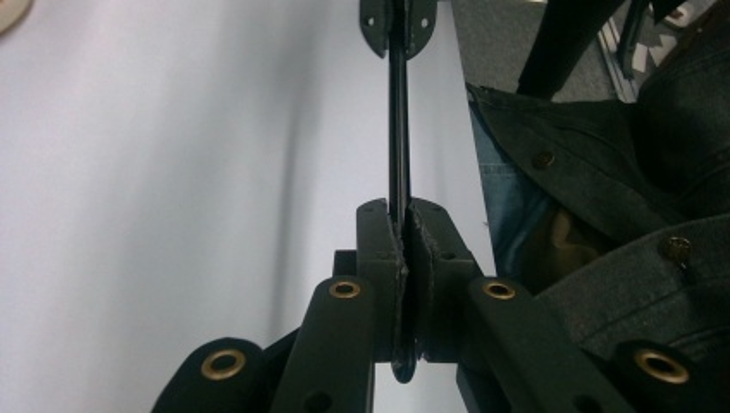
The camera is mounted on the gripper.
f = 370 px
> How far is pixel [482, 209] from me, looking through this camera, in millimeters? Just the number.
219
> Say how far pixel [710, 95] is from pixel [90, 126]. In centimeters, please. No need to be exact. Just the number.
38
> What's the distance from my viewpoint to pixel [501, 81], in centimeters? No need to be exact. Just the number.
105
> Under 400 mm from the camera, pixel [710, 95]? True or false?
true
